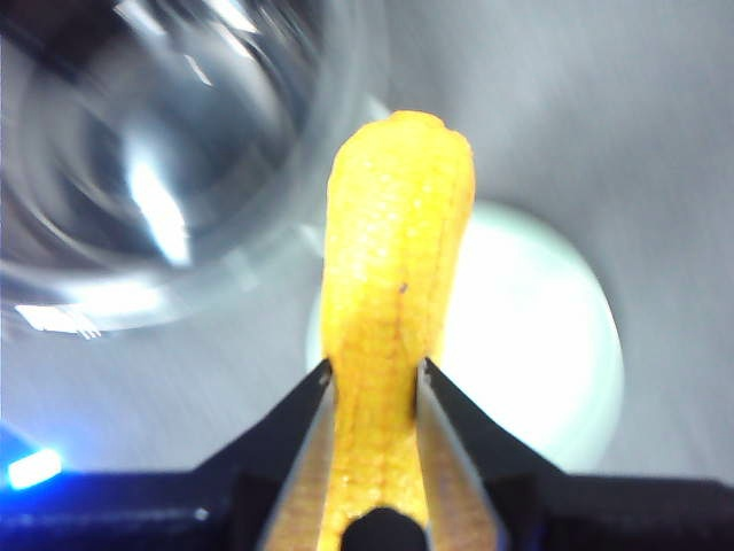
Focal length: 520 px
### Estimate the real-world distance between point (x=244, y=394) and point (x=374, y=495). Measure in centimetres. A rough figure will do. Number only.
25

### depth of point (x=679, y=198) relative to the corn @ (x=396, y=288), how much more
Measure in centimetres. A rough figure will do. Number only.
25

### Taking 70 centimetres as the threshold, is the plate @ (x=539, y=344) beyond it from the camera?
Nope.

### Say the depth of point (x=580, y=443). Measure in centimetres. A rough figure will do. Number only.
36

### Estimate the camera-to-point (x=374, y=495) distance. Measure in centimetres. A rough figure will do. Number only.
12

